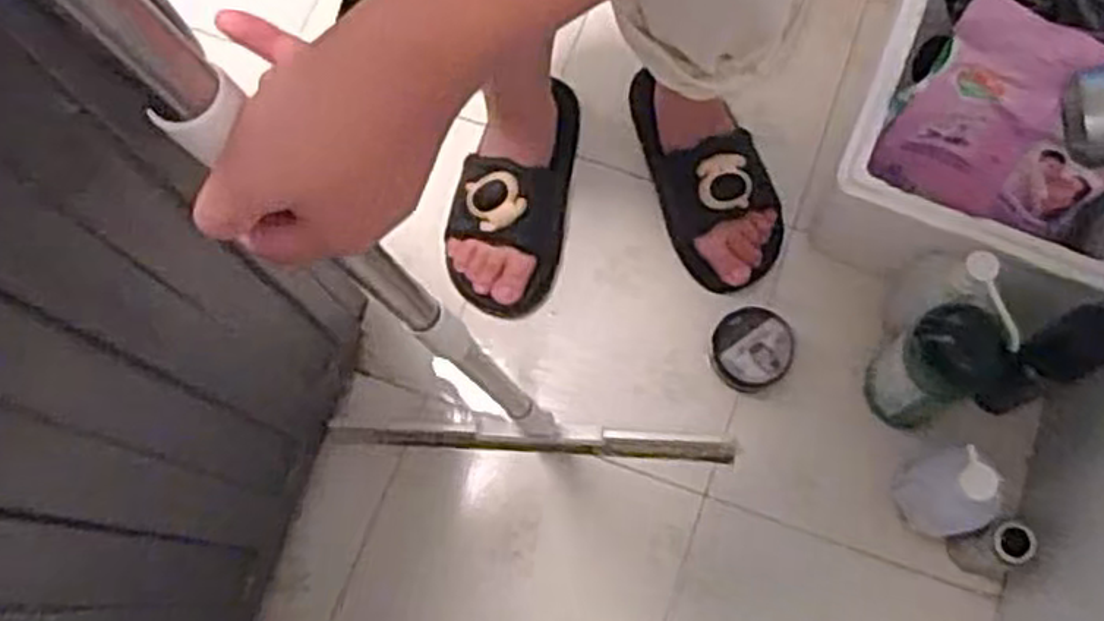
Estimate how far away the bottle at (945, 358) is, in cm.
93.2
